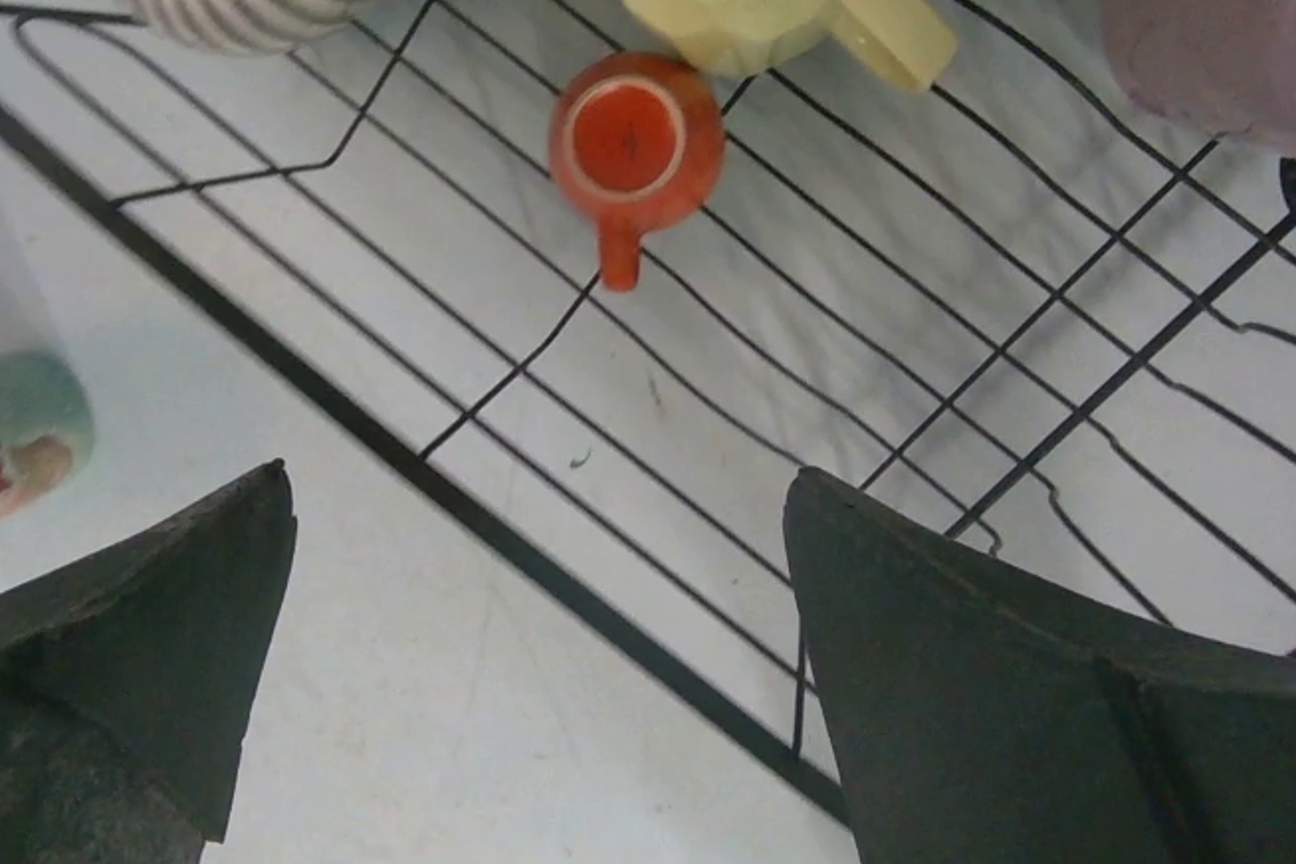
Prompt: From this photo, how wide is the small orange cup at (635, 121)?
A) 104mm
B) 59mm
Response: B

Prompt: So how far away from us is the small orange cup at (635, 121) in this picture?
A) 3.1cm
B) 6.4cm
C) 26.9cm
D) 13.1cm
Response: C

